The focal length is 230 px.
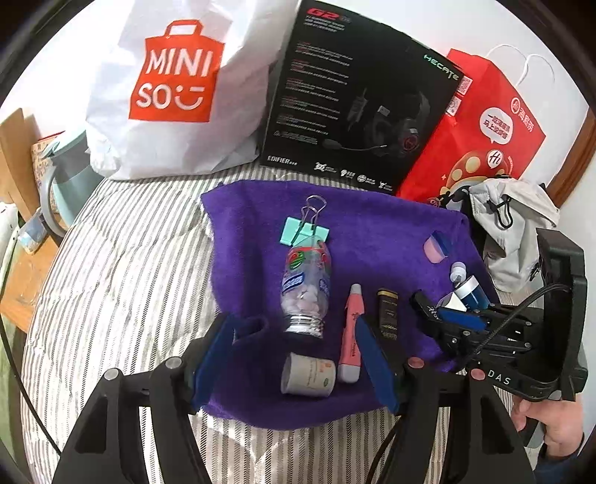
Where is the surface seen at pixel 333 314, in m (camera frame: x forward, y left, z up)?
(0.191, -0.033, -0.049)

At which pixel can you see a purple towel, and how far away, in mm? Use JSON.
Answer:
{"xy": [373, 231], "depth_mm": 262}

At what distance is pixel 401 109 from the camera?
8.30 inches

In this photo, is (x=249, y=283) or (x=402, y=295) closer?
(x=249, y=283)

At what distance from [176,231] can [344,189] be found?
18.4 centimetres

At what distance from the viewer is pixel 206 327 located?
165 millimetres

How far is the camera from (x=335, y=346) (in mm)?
175

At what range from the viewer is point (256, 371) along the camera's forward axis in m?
0.131

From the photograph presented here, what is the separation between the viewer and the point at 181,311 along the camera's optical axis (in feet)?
0.547

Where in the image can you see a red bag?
[484,127]

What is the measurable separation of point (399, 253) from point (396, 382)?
21.5cm

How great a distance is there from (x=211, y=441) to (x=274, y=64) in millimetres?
340

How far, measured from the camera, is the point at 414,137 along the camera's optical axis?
0.240m

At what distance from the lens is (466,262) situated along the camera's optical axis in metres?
0.268

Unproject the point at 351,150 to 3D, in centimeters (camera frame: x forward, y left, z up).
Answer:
(26.8, -7.4, 14.0)

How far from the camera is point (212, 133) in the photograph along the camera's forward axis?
197 mm

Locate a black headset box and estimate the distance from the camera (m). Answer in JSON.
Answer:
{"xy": [358, 97], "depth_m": 0.207}

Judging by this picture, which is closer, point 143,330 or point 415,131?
point 143,330

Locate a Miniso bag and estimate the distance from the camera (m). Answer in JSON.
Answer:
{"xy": [175, 86], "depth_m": 0.134}

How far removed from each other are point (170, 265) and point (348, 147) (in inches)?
9.76
